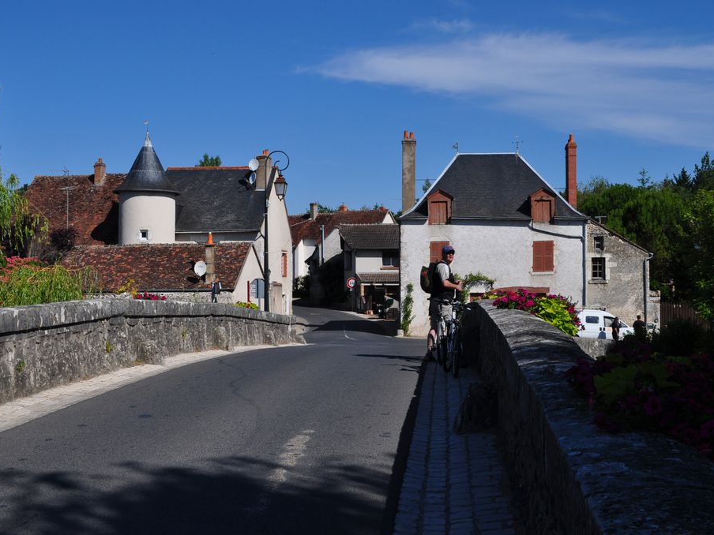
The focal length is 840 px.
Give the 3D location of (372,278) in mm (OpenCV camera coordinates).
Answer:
(1167, 866, 63271)

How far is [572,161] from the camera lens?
44.9 m

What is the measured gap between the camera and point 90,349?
10392mm

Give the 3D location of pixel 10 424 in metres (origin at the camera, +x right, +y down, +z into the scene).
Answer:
(-2.97, 1.34, 7.22)

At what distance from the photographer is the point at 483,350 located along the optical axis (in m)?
10.3

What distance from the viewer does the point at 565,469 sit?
3.09m

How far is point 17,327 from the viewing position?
8.35m

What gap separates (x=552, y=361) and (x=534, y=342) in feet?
3.67

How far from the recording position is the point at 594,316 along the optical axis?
3183cm

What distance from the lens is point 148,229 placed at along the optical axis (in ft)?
148

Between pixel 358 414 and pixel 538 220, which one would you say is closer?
pixel 358 414

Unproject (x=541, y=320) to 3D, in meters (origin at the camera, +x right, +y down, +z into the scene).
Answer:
(1.95, 0.56, 8.84)

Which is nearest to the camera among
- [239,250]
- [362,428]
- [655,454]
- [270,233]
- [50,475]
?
[655,454]

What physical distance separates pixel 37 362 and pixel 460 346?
17.0 feet

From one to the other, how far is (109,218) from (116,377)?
38983 millimetres

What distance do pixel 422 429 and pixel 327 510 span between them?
281cm

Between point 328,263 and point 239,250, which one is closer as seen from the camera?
point 239,250

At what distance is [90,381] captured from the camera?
10.0m

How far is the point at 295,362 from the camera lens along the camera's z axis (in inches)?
508

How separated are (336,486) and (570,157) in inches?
1645

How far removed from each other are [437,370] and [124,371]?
4341 millimetres

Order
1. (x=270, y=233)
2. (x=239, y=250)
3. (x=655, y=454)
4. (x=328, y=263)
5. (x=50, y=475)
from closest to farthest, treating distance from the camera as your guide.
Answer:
(x=655, y=454)
(x=50, y=475)
(x=239, y=250)
(x=270, y=233)
(x=328, y=263)
